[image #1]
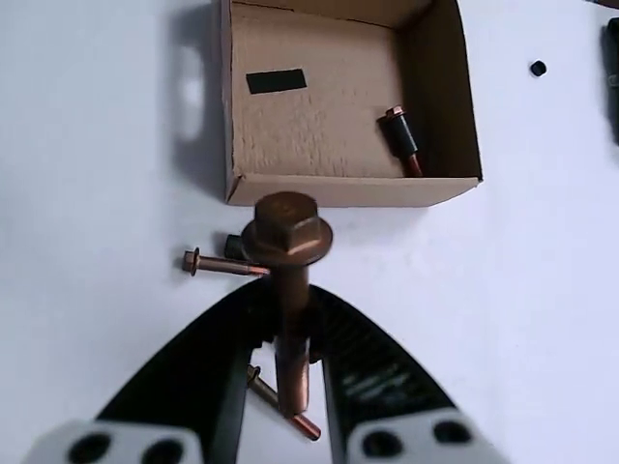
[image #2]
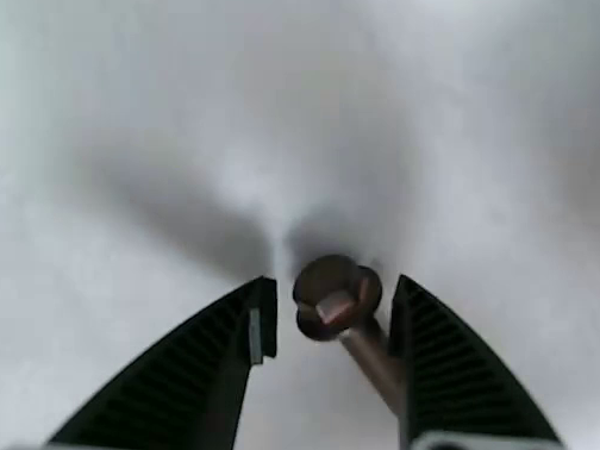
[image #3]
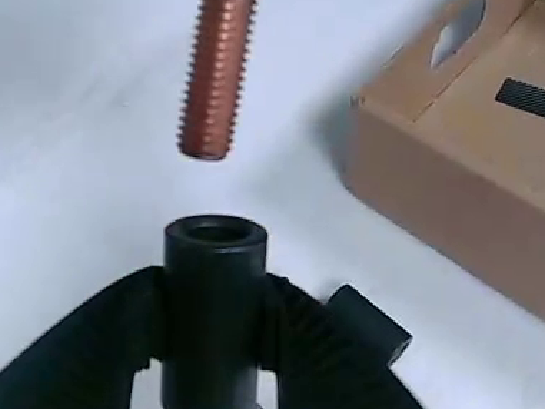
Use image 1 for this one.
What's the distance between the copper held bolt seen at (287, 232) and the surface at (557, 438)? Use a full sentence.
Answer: A straight line from the copper held bolt seen at (287, 232) to the surface at (557, 438) would be 38.7 cm long.
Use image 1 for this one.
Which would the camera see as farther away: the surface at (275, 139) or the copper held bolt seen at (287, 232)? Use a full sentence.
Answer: Of the surface at (275, 139) and the copper held bolt seen at (287, 232), the one farther from the camera is the surface at (275, 139).
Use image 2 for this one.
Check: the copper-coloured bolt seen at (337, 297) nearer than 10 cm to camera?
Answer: No
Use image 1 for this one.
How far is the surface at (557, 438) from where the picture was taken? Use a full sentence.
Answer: Relative to the camera, the surface at (557, 438) sits at a depth of 37.3 cm.
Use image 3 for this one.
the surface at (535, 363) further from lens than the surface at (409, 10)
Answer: No
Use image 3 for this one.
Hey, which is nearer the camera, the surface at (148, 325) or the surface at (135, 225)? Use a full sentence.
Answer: Of the surface at (148, 325) and the surface at (135, 225), the one in front from the camera's view is the surface at (148, 325).
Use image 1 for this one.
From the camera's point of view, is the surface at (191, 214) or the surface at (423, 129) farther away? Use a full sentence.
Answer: Between the surface at (423, 129) and the surface at (191, 214), the object deeper in the scene is the surface at (423, 129).
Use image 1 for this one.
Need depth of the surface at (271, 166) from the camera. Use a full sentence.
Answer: The z-distance from the camera to the surface at (271, 166) is 35.0 cm.
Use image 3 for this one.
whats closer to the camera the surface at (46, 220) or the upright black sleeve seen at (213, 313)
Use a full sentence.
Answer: Measured from the camera, the closer of the surface at (46, 220) and the upright black sleeve seen at (213, 313) is the upright black sleeve seen at (213, 313).
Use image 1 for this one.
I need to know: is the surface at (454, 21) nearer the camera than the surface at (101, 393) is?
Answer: No
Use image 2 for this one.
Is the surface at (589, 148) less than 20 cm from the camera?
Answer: Yes
